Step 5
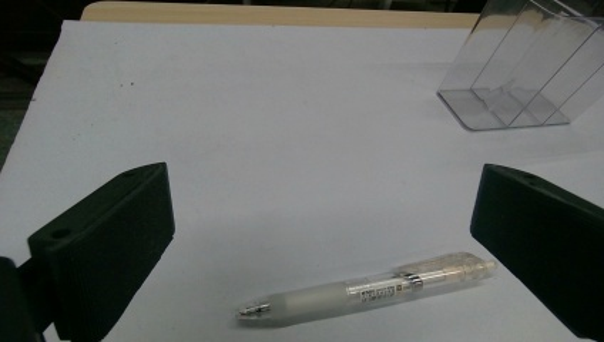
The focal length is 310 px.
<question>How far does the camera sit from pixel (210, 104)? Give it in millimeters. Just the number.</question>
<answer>246</answer>
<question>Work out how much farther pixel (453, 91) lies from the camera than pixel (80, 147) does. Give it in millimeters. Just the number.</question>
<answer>94</answer>
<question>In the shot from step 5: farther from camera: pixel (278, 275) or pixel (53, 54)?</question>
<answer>pixel (53, 54)</answer>
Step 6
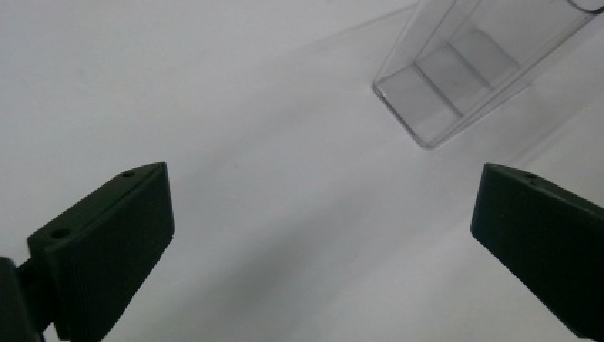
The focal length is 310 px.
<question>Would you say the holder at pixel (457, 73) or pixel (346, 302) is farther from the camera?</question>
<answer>holder at pixel (457, 73)</answer>
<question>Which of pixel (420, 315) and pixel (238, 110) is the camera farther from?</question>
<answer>pixel (238, 110)</answer>
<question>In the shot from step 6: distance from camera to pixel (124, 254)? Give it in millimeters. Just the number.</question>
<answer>69</answer>
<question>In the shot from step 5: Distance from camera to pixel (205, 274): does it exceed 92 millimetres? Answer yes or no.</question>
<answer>Yes</answer>
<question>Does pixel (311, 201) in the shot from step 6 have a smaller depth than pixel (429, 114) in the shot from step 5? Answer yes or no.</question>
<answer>Yes</answer>
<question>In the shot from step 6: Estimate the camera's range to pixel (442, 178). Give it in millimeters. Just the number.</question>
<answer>191</answer>
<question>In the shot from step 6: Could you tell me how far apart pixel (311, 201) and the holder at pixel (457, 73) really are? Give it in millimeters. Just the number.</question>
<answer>152</answer>
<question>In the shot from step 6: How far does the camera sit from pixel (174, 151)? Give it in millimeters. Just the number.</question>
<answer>169</answer>
